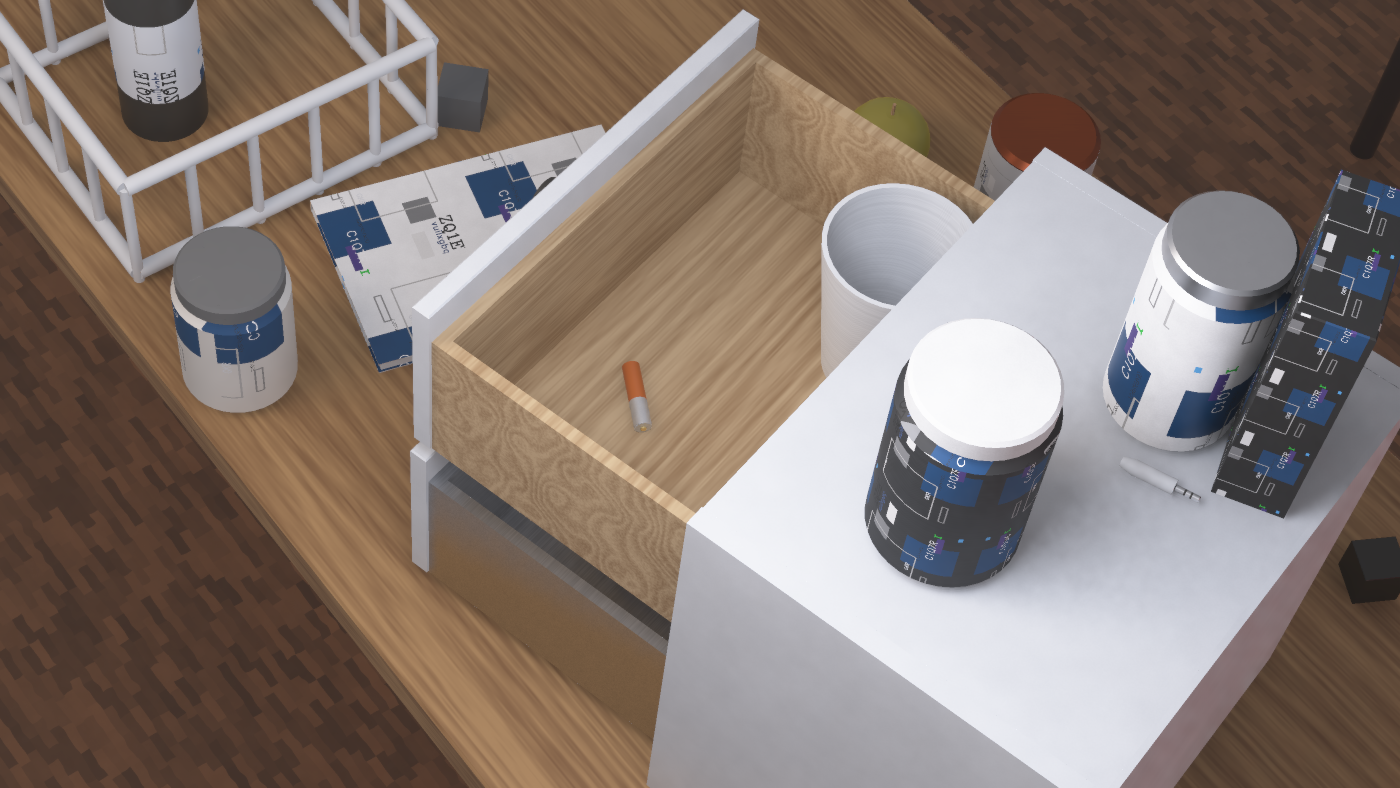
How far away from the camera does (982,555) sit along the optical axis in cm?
120.2

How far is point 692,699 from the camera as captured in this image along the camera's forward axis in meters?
1.364

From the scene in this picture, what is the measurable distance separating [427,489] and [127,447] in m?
1.008

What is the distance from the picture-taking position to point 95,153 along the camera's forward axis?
1.590 meters

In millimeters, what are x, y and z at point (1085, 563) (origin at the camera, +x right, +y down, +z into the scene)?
(192, 85, 1245)

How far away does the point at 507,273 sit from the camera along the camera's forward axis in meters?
1.365

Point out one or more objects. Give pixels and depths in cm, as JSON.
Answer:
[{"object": "battery", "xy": [636, 396], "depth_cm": 143.5}, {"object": "box", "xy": [1315, 346], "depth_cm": 116.1}]

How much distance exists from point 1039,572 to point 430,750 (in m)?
1.099

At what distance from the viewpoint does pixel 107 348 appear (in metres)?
2.450

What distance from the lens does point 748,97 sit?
1492 mm

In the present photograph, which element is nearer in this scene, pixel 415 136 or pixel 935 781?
pixel 935 781

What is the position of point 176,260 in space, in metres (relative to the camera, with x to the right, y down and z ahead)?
(-0.322, -0.082, 1.534)

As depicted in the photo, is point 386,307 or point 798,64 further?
point 798,64

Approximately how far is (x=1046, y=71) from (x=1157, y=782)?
151.8 centimetres

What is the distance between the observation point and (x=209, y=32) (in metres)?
1.788

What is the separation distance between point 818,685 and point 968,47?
162.7 cm

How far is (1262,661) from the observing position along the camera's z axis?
1.524 m

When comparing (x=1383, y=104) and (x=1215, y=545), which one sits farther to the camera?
(x=1383, y=104)
